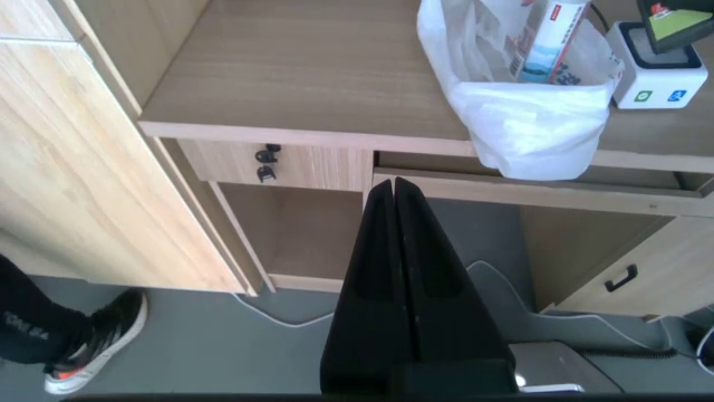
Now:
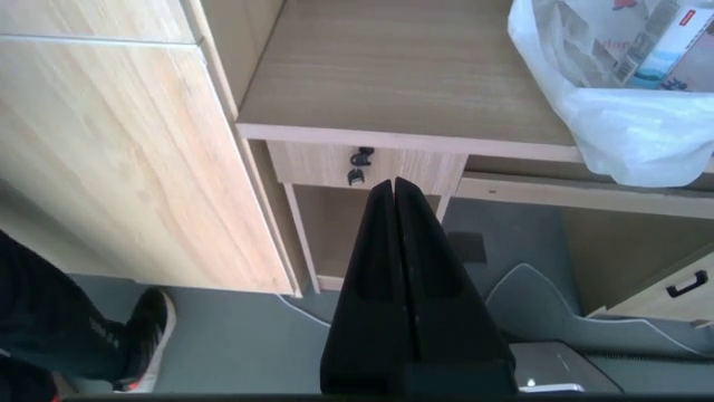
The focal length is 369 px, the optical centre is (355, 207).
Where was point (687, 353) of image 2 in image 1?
[638, 348]
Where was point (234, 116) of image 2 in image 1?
[137, 114]
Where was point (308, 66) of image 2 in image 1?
[220, 64]
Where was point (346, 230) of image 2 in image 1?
[299, 229]
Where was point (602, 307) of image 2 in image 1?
[552, 303]
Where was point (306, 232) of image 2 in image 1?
[244, 230]
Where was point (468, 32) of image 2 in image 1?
[386, 30]
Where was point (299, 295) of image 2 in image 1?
[254, 294]
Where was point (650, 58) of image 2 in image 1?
[532, 53]
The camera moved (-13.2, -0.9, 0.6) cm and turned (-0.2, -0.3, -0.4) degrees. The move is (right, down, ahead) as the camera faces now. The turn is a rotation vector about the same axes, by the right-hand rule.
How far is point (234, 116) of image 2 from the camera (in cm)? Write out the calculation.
Match in image 1: (137, 114)
Lens distortion: small
Without the rotation = (137, 114) rotated by (0.2, 0.3, 0.4) degrees = (140, 111)
Parallax in x = 140 - 234 = -94 px
Pixels from centre = 140 - 355 = -215 px
Depth = (focal length * move right - pixels from centre * move ahead) / parallax = (369 * (-13.2) - (-215) * 0.6) / (-94) = (-4870.8 - (-129)) / (-94) = -4741.8 / (-94) = 50.4 cm
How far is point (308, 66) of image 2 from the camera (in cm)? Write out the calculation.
Match in image 1: (220, 64)
Lens distortion: small
Without the rotation = (220, 64) rotated by (0.2, 0.3, 0.4) degrees = (223, 62)
Parallax in x = 223 - 308 = -85 px
Pixels from centre = 223 - 355 = -132 px
Depth = (focal length * move right - pixels from centre * move ahead) / parallax = (369 * (-13.2) - (-132) * 0.6) / (-85) = (-4870.8 - (-79.2)) / (-85) = -4791.6 / (-85) = 56.4 cm
